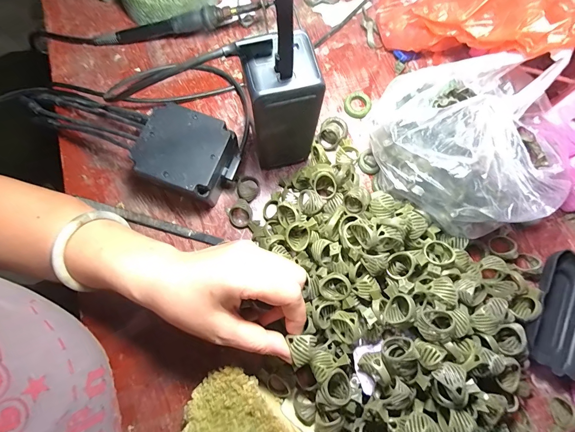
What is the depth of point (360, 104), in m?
0.347
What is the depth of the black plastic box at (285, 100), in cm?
27.2
